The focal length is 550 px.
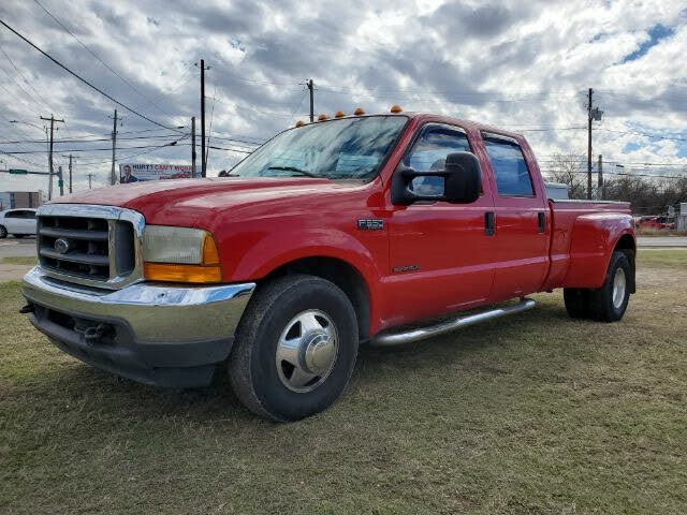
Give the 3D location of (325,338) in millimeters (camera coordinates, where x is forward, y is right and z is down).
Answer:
(3000, -97, 444)

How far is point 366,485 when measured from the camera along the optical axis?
2.32m

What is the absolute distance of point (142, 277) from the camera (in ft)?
8.46

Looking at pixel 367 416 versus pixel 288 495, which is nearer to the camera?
pixel 288 495

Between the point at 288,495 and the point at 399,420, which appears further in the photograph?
the point at 399,420

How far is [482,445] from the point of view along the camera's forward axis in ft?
8.81

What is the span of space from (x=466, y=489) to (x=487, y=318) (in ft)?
7.12

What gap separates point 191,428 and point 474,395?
1691 millimetres

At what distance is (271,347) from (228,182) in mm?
1001

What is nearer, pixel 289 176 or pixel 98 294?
pixel 98 294

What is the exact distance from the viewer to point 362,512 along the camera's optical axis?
2.12m

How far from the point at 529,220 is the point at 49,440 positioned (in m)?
3.76

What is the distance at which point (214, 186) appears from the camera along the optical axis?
9.84ft

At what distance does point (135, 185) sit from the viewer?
3.16 meters

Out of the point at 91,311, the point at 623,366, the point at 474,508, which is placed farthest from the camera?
the point at 623,366

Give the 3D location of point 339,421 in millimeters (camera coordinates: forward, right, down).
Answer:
(2975, -20, 888)

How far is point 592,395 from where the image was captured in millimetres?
3416

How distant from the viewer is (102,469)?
2.44 metres

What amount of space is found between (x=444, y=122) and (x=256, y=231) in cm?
199

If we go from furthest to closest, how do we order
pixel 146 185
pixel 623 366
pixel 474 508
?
pixel 623 366
pixel 146 185
pixel 474 508

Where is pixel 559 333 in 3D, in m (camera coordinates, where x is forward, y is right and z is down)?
(5.13, 2.03, 0.71)

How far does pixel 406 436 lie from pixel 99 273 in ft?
5.75

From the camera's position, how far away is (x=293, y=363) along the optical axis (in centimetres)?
289
